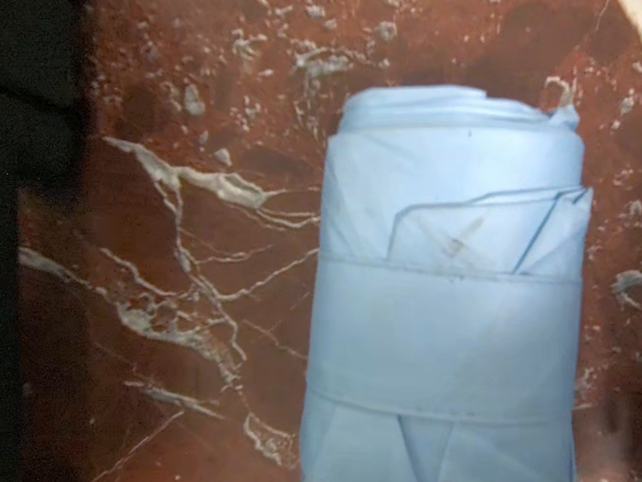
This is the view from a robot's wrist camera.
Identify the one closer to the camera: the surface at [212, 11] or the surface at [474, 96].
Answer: the surface at [474, 96]
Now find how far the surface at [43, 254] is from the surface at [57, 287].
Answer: around 1.1 cm
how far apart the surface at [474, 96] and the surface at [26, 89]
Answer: around 12.0 cm
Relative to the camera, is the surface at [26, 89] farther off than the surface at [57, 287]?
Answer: nope
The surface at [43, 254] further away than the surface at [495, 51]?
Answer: yep
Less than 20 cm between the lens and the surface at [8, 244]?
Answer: yep
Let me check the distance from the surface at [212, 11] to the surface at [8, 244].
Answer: around 8.3 cm
